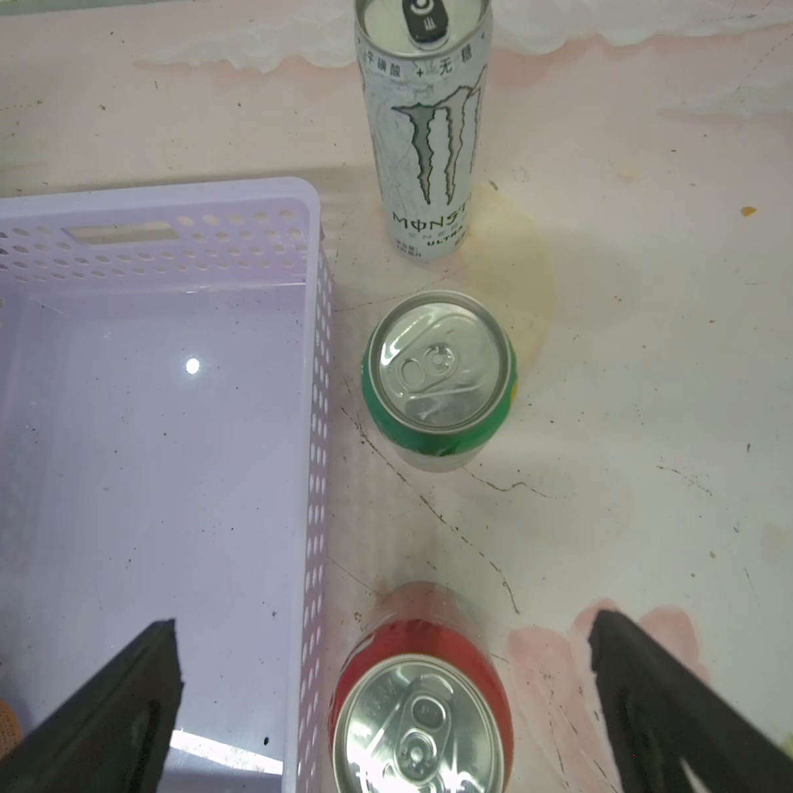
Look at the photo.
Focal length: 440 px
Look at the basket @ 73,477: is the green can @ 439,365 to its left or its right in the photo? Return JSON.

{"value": "right"}

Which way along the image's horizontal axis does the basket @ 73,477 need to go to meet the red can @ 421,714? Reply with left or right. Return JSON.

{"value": "right"}

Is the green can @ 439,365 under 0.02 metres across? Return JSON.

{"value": false}

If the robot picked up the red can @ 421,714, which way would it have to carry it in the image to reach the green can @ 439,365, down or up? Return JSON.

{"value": "up"}

